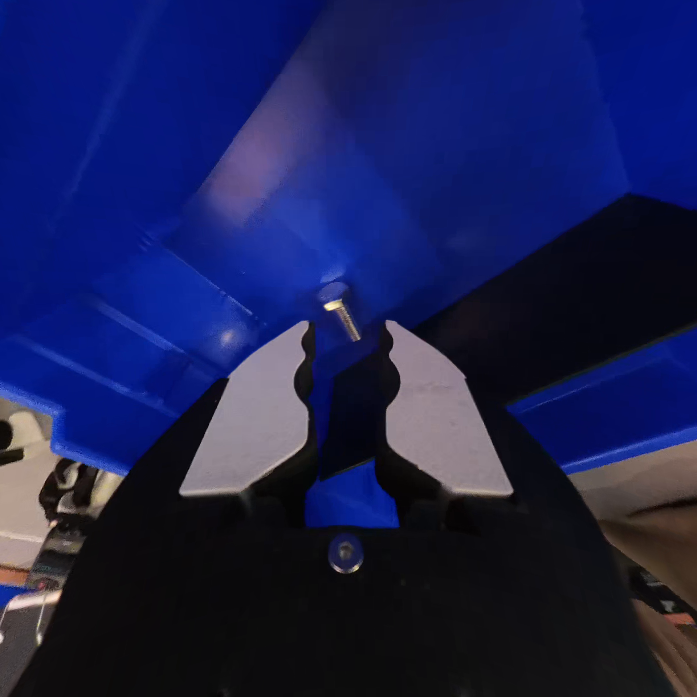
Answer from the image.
Question: How far back from point x=439, y=426 is point x=18, y=599 along the optical axis? Roughly is fine. Reply in plain English.
Answer: Just about 0.69 m.

Question: distance point x=676, y=163 and point x=439, y=426
Roughly is fine. Reply in plain English.
Answer: About 0.12 m.

Question: What's the depth to point x=448, y=237? Roughly is fine. Reply in plain English.
Answer: Around 0.14 m.

Question: Could you estimate how far point x=676, y=163 is from the camera? Roughly is fine. Reply in plain English.
Answer: Roughly 0.10 m.

Question: Need the camera-distance difference: point x=488, y=37 minus point x=558, y=476. Roughly is fine. Reply in plain English.
Answer: Close to 0.03 m.

Question: What depth would a depth sensor at the camera report for point x=693, y=24? Roughly is fine. Reply in plain English.
Answer: About 0.07 m from the camera.

